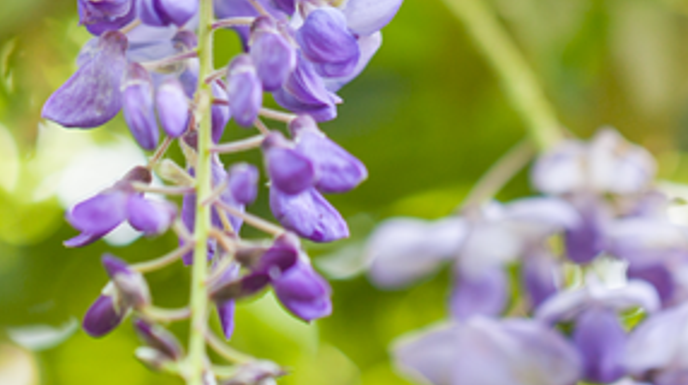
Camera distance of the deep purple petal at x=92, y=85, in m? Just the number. 0.296
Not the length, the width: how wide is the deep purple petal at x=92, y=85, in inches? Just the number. 0.3
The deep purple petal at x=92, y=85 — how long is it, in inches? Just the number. 0.6
